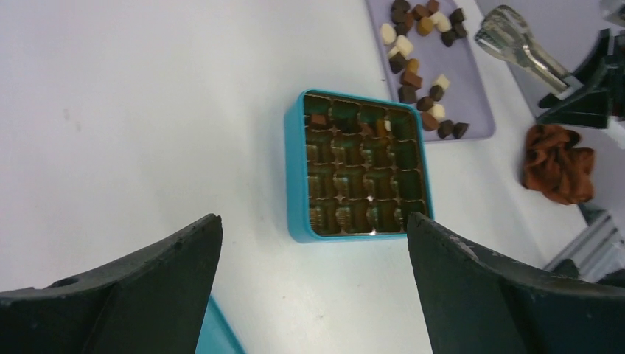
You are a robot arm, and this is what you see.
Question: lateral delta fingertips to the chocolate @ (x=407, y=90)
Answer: With respect to the gripper tips, the lateral displacement of the chocolate @ (x=407, y=90) is 14.7 cm right.

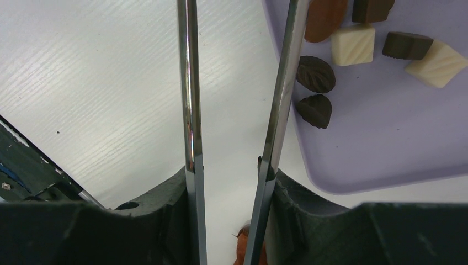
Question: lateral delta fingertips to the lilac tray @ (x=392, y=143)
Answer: With respect to the gripper tips, the lateral displacement of the lilac tray @ (x=392, y=143) is 14.6 cm right.

